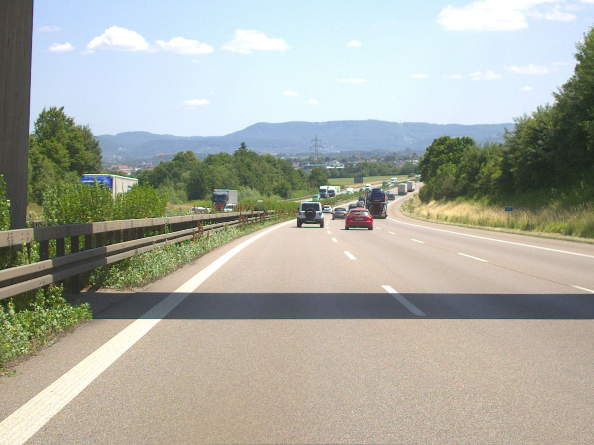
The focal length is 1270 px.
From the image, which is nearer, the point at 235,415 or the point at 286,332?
the point at 235,415

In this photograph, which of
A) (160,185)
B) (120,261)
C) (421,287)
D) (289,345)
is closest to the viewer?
(289,345)

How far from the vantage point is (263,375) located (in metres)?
11.5

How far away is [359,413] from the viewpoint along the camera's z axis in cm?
942

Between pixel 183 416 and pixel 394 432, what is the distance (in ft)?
5.18

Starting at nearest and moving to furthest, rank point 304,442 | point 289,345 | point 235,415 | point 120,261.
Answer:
1. point 304,442
2. point 235,415
3. point 289,345
4. point 120,261

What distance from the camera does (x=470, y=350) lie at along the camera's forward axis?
13.6 metres

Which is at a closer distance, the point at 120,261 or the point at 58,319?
the point at 58,319

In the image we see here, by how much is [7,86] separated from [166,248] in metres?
9.87

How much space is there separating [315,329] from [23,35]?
22.4ft

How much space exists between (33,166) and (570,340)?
952 centimetres

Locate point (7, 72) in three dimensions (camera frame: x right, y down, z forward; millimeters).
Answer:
(-4136, -2142, 18208)

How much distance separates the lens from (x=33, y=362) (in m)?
12.1

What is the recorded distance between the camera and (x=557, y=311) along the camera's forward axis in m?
18.9

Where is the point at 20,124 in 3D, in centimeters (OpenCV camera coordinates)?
(-418, -147, 1921)

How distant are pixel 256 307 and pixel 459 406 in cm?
932

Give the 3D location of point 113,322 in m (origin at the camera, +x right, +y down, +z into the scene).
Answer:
(-2.36, 1.28, 16.33)

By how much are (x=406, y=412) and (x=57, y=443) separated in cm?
271

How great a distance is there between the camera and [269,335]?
14978mm

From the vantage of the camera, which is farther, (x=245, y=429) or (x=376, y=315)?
(x=376, y=315)

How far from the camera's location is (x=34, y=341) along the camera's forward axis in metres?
12.7

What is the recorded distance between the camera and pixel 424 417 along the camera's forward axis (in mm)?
9243

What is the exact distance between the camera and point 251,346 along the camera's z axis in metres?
13.8
